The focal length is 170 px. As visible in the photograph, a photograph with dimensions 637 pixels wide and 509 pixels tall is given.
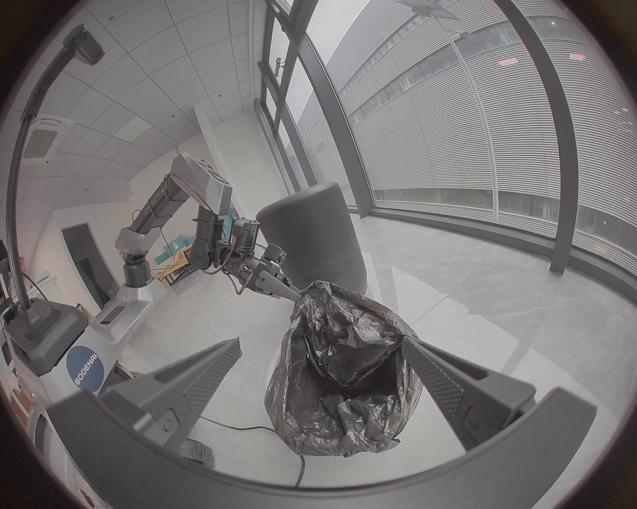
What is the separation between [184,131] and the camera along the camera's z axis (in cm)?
265.1

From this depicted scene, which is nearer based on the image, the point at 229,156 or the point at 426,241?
the point at 426,241

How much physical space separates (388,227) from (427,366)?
1.247 metres

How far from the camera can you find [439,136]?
672 millimetres

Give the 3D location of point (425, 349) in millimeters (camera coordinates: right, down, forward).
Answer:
(52, 46, 69)

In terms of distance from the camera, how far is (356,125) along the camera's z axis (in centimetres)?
121.5

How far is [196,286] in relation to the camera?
169.3cm

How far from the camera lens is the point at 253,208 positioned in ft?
12.796

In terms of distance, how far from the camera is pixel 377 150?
1171 mm

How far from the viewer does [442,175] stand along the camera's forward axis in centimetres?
78.8

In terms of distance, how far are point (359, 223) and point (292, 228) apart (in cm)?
112.8

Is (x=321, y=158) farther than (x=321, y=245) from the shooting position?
Yes

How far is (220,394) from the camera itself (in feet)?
1.464

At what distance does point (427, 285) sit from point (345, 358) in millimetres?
518

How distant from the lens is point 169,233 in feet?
11.057

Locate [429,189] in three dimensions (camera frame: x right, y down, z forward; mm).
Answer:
(699, -410, 934)

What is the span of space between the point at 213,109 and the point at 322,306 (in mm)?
4380

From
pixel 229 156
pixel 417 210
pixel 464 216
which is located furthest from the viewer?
pixel 229 156

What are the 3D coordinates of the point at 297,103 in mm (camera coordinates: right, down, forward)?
(-291, -2079, 1894)

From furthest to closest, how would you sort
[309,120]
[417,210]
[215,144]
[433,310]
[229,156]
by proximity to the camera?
[229,156] > [215,144] > [309,120] > [417,210] > [433,310]

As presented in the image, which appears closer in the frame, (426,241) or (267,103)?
(426,241)

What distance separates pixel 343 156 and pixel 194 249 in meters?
1.465

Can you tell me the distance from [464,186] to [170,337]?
2.029 metres
